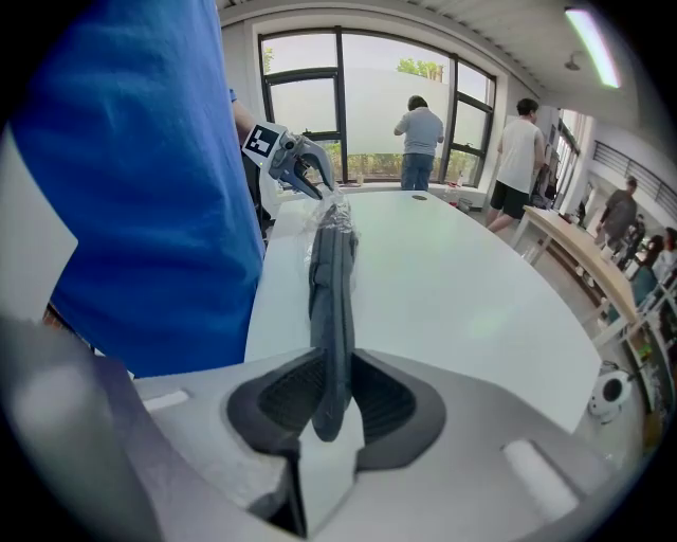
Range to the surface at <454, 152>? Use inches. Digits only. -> 77.1
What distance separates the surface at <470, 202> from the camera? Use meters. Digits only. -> 2.044
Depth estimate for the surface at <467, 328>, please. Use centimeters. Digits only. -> 18.2
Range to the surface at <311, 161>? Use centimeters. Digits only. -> 28.2
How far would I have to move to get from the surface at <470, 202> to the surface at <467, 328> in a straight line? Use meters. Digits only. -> 2.947
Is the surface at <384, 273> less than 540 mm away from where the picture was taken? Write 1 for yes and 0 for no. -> 1
